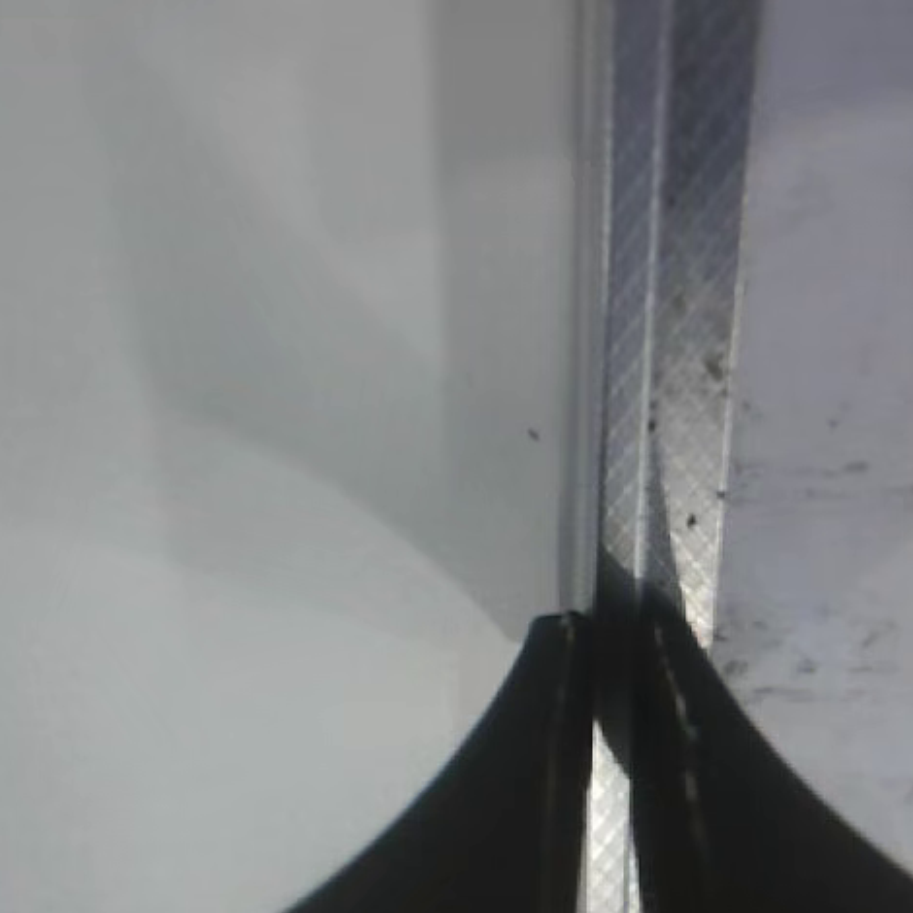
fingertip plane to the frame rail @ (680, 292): 2.1 cm
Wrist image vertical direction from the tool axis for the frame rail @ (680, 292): up
